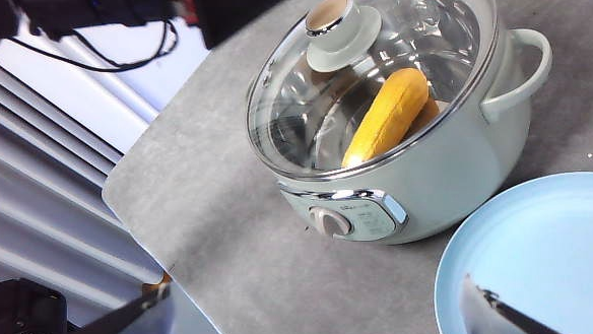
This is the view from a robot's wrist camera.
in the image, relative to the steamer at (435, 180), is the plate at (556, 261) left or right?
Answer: right
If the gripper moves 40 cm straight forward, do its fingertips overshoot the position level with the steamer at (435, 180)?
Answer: yes
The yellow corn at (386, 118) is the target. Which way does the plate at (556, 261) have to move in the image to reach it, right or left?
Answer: left
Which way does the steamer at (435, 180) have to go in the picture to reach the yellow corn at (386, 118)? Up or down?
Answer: up
